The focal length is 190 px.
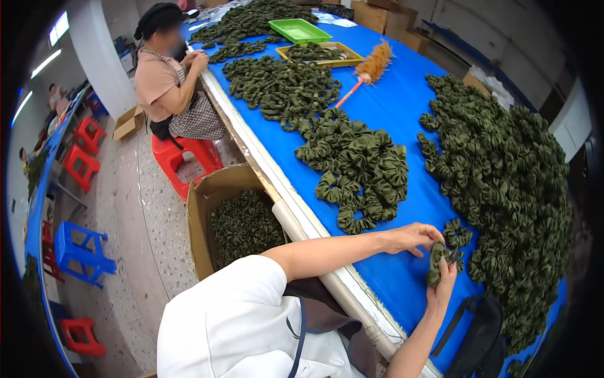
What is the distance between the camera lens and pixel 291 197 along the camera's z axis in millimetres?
473

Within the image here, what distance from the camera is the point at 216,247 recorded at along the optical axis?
2.936 ft

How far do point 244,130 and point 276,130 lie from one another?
102 mm

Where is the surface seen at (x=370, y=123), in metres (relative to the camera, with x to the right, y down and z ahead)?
(0.231, -0.212, 0.612)

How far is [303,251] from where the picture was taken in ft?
1.142

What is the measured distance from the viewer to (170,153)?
896 millimetres

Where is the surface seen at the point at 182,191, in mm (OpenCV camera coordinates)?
(-873, 50, 1203)

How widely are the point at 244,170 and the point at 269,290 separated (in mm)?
737

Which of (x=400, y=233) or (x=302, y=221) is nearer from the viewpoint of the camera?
(x=400, y=233)

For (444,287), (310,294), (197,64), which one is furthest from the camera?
(197,64)

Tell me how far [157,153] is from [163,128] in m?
0.147

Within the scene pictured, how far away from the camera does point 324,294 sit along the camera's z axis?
1.672 feet

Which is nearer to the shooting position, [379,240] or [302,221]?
[379,240]

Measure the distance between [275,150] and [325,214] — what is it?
230mm

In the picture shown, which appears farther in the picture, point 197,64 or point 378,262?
point 197,64

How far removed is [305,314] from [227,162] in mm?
1397

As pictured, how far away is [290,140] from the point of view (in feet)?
1.840

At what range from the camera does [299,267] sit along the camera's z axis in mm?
347

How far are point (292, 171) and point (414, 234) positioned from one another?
0.334 m

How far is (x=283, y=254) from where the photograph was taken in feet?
1.145

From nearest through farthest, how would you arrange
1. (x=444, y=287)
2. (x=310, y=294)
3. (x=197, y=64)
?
(x=444, y=287), (x=310, y=294), (x=197, y=64)

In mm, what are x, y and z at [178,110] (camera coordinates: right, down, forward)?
(-597, -355, 734)

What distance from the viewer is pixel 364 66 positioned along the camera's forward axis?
0.729 m
